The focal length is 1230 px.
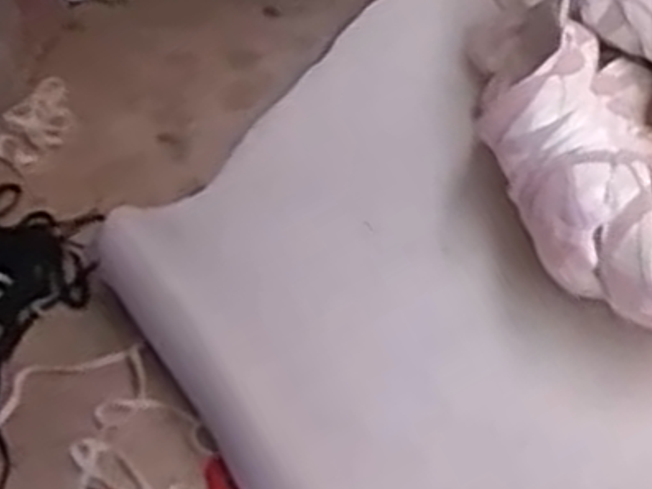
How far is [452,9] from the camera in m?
1.475

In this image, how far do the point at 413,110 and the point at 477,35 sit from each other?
0.125 metres

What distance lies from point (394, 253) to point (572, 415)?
0.263 metres

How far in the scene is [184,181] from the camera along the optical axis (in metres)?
1.459

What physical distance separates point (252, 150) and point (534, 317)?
386mm

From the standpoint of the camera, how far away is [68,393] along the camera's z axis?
121.9 centimetres

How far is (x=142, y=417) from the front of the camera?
3.865 feet

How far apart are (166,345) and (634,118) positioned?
52.0 cm

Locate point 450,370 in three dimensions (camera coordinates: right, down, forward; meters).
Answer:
(0.121, 0.122, 1.185)

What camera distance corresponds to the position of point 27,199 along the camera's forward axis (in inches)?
56.86

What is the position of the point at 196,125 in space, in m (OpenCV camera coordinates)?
(-0.152, -0.141, 1.485)

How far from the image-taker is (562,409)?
45.34 inches

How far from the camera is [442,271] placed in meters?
1.274

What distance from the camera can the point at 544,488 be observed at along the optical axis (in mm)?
1081

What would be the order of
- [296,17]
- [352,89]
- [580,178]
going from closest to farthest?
[580,178]
[352,89]
[296,17]

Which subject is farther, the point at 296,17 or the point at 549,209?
the point at 296,17

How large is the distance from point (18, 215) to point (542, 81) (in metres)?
0.615

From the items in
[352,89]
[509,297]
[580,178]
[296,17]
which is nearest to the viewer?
[580,178]

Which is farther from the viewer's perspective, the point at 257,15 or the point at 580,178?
the point at 257,15

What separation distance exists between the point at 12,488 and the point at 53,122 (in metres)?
0.508

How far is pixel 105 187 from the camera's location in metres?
1.455

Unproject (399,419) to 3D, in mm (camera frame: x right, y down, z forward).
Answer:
(69, 162, 1139)
